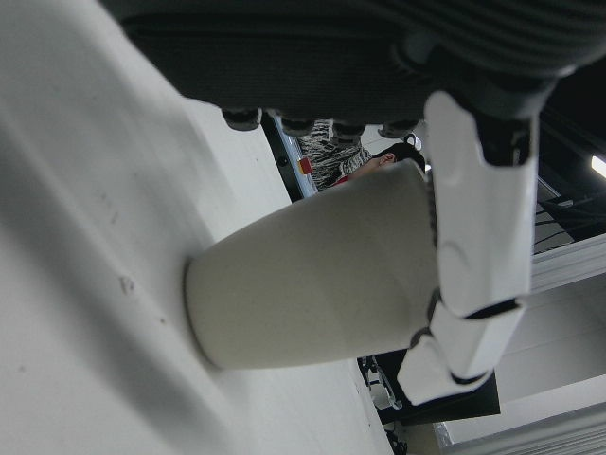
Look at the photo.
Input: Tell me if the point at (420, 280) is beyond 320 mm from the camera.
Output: No.
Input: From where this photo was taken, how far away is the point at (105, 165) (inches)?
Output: 6.1 in.
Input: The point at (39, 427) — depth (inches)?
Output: 3.7 in.
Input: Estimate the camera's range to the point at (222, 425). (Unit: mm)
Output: 181 mm.
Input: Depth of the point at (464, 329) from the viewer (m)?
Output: 0.097 m.
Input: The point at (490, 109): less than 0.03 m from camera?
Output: No.
